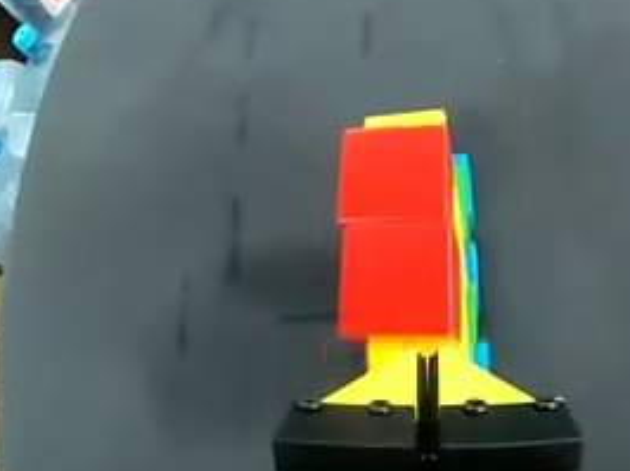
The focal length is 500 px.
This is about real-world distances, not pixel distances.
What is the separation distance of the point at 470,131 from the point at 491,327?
10.7cm

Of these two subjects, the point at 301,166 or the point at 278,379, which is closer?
the point at 278,379

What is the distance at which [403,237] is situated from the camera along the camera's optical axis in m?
0.13

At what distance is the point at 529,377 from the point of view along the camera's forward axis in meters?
0.21

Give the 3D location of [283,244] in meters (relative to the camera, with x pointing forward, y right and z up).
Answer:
(0.274, -0.018, -0.005)

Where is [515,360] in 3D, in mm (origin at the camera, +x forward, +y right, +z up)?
(218, 91, -62)

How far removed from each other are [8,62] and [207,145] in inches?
48.85

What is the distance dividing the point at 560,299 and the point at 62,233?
32.4 cm

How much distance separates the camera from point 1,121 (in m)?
1.02

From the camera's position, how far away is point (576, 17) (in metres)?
0.26

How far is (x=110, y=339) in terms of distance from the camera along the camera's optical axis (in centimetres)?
29.4

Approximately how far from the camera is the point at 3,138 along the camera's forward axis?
971 mm

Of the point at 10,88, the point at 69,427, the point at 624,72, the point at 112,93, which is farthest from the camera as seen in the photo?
the point at 10,88

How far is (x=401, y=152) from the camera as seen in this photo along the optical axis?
138mm

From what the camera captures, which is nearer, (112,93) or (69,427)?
(69,427)

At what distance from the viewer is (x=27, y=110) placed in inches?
41.68

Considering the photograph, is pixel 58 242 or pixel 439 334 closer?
pixel 439 334

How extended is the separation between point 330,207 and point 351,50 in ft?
0.34

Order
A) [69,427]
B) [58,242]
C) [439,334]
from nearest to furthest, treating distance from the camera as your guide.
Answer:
1. [439,334]
2. [69,427]
3. [58,242]

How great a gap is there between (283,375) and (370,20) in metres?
0.23

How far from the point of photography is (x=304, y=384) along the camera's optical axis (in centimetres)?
24.8

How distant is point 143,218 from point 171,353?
0.09 meters

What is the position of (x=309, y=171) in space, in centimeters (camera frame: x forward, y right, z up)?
(28.3, -0.4, 3.6)
